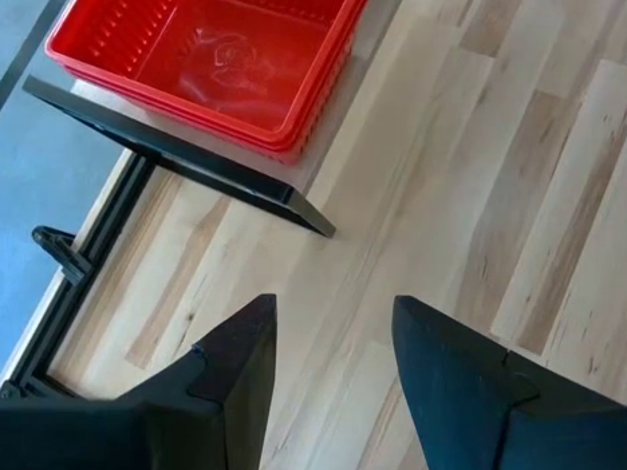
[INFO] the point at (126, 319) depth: 42 cm
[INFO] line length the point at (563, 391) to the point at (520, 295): 35 cm
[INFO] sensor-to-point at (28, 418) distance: 3 cm
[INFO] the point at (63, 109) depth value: 28 cm
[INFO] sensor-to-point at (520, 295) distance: 38 cm
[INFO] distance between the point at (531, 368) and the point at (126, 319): 42 cm
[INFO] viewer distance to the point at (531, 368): 7 cm
